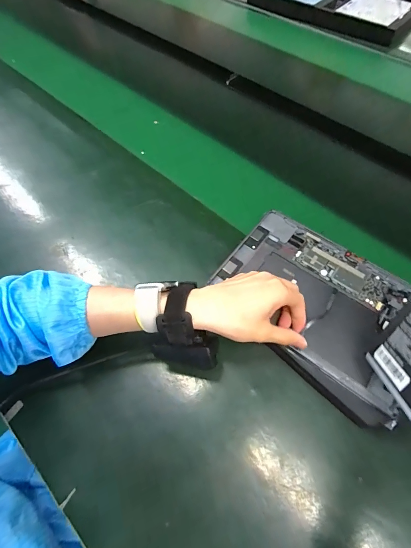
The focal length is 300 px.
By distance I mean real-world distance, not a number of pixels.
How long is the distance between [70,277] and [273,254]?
0.263 m

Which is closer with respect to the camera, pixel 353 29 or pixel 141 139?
pixel 141 139

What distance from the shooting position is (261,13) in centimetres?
89.0

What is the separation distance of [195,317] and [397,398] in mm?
202

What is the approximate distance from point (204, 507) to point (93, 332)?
21.9cm

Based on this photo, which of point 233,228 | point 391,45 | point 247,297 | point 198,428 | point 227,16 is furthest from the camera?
point 227,16

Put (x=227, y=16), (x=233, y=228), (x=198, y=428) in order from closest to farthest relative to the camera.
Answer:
(x=198, y=428), (x=233, y=228), (x=227, y=16)

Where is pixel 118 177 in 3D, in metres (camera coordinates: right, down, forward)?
(-0.158, -0.176, 0.542)

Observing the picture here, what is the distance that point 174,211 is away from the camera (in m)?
0.498

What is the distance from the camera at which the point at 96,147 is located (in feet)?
1.926

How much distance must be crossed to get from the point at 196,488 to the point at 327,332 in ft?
0.810

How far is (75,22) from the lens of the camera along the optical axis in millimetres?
972

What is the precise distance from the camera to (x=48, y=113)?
0.647 m

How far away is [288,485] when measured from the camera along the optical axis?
1.047ft

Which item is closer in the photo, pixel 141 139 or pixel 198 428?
pixel 198 428

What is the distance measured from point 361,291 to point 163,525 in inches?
13.69

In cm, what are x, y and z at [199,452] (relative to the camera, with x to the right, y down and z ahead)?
(-0.7, 20.3, 34.9)

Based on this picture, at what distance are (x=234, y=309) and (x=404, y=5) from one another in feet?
3.866

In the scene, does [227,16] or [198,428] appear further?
[227,16]

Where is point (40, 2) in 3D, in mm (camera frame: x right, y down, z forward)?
(-577, -949, 1027)

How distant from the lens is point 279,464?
13.16 inches

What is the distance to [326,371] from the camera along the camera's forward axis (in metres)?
0.340

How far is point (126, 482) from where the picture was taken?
33.5 cm
